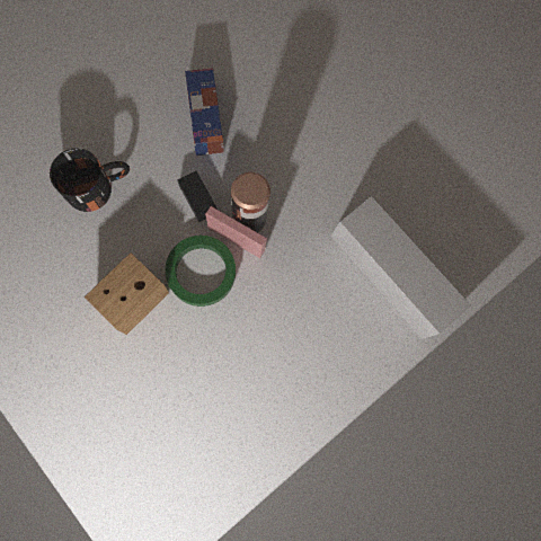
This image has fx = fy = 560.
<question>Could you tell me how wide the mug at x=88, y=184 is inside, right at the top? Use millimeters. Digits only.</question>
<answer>72</answer>
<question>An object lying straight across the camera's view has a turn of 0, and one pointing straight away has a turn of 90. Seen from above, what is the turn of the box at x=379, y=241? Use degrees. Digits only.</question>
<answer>50</answer>
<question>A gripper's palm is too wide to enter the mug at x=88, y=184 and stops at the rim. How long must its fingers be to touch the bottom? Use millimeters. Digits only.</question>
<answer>68</answer>
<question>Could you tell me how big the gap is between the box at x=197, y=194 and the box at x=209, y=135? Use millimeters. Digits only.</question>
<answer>35</answer>
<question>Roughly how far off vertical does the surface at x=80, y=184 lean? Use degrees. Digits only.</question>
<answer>90</answer>
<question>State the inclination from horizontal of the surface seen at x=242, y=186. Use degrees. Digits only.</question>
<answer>0</answer>
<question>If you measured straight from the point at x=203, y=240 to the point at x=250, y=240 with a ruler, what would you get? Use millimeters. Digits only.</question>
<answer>85</answer>
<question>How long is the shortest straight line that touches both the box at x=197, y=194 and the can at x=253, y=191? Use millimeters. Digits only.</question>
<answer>24</answer>
